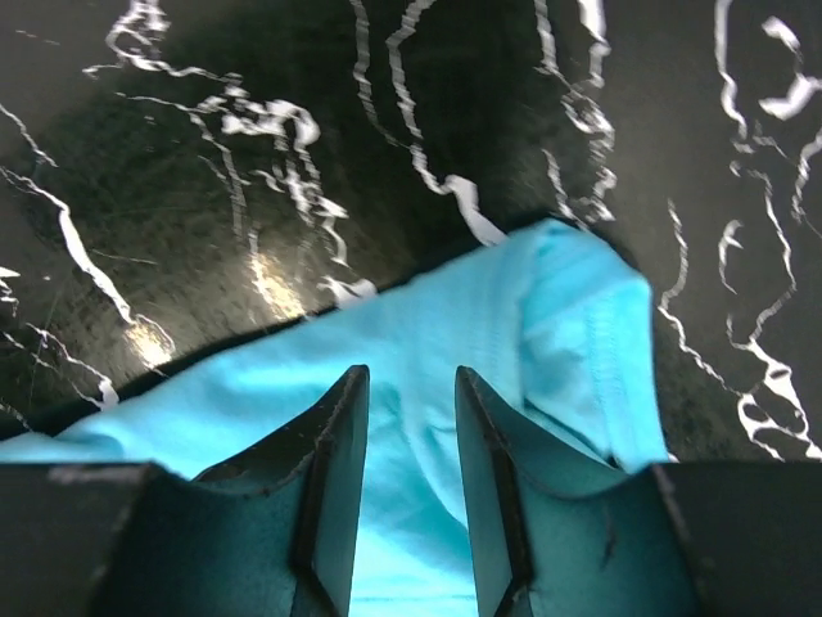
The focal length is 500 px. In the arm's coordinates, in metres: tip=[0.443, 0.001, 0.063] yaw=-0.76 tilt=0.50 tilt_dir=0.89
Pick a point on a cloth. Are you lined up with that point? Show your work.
Cloth: at (543, 311)
Where the gripper would land: (414, 338)
Offset right in the picture ≈ 0.045 m
Offset up in the picture ≈ 0.008 m
Picture right, in the arm's axes = (cos(yaw), sin(yaw)) = (cos(-0.76), sin(-0.76)) = (0.725, -0.689)
Picture up, in the arm's axes = (-sin(yaw), cos(yaw)) = (0.689, 0.725)
Move = offset right · picture right + offset up · picture up = 0.045 · (0.725, -0.689) + 0.008 · (0.689, 0.725) = (0.038, -0.025) m
Target = tip + move = (0.443, 0.001) + (0.038, -0.025) = (0.481, -0.024) m
Length of the move = √(0.038² + (-0.025)²) = 0.045 m
Lined up (within 0.02 m)? 0.045 ≥ 0.02, so no
